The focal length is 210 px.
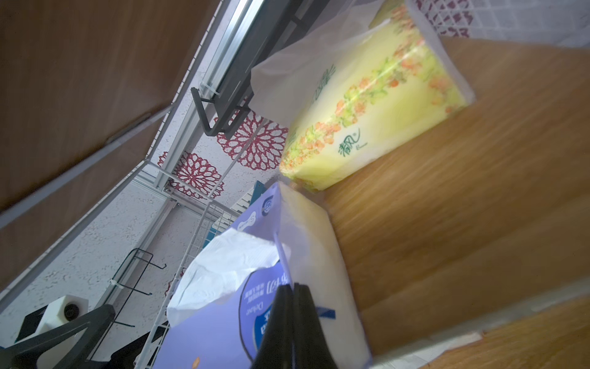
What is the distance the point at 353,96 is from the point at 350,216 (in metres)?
0.076

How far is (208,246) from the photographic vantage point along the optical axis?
156 mm

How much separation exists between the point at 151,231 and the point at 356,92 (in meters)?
0.719

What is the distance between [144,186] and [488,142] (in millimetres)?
830

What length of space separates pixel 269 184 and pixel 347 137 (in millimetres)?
521

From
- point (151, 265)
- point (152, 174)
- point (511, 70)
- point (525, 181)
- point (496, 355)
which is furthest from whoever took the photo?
point (152, 174)

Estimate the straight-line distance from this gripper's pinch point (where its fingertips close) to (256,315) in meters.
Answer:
0.022

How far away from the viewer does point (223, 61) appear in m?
0.388

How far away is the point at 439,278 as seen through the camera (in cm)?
8.9

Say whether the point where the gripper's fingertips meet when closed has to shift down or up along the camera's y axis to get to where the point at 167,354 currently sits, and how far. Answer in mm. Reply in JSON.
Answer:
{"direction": "down", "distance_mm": 62}

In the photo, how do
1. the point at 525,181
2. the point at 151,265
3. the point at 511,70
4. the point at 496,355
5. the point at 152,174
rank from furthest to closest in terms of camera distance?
the point at 152,174 → the point at 151,265 → the point at 496,355 → the point at 511,70 → the point at 525,181

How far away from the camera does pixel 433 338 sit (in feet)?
0.268

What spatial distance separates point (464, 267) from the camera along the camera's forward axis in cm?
8.4

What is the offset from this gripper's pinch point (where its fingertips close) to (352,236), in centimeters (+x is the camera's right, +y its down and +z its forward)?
(4.0, -1.6, 4.4)

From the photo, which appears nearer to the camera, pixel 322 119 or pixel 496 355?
pixel 322 119

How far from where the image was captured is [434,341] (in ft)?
0.267

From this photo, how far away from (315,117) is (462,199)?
96 mm

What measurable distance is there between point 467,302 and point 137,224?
78.1 cm

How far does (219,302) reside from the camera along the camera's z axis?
0.128 metres

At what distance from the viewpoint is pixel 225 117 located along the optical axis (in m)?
0.350

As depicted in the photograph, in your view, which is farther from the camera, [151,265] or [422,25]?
[151,265]

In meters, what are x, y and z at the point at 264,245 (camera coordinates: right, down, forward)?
(-0.016, 0.035, 0.119)

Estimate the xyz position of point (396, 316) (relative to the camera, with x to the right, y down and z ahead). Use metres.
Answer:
(0.048, 0.059, 0.095)

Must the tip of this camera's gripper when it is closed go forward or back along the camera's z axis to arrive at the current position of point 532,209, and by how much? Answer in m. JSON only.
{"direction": "back", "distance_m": 0.020}

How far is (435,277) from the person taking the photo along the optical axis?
3.56 inches

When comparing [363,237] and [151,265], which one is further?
[151,265]

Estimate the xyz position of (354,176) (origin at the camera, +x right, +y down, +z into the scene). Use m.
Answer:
(0.051, -0.004, 0.168)
